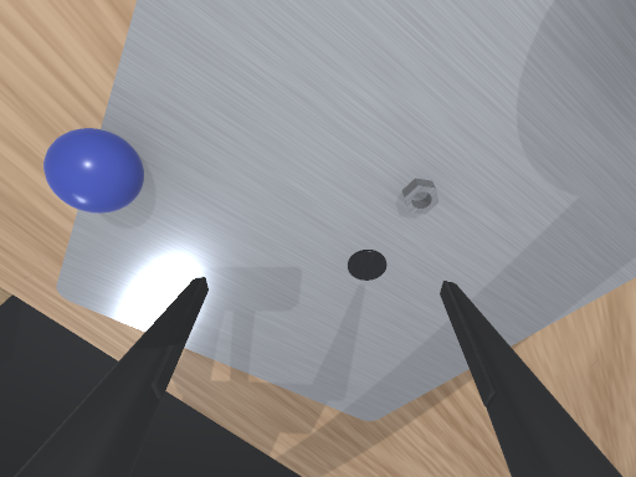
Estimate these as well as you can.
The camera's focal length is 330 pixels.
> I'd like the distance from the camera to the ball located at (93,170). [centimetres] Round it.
14 centimetres.
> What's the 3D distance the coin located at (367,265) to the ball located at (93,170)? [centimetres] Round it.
15 centimetres.
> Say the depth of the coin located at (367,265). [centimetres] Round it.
21 centimetres.
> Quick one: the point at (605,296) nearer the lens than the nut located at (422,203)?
No.
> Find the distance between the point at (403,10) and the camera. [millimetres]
131 millimetres.
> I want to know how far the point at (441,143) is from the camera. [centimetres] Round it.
16 centimetres.
